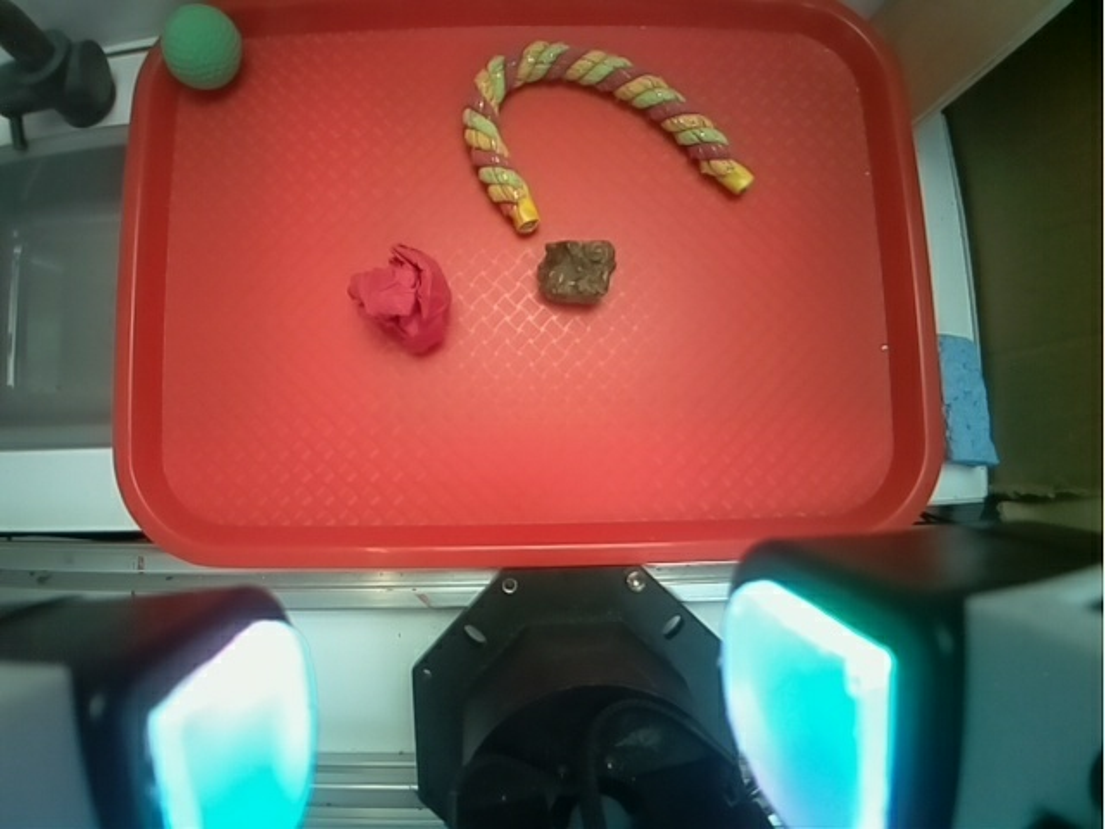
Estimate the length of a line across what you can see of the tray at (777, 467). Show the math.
Actual size: about 39.8 cm
Edge pixels: (119, 284), (929, 284)
Size in the image = 929 - 119 = 810 px
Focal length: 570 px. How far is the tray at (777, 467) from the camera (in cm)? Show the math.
Depth = focal length * actual size / size in the image = 570 * 39.8 / 810 = 28.0 cm
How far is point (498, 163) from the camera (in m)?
0.27
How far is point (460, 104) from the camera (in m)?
0.29
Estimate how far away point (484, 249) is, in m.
0.28
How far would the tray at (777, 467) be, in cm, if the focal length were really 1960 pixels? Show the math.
Depth = focal length * actual size / size in the image = 1960 * 39.8 / 810 = 96.3 cm
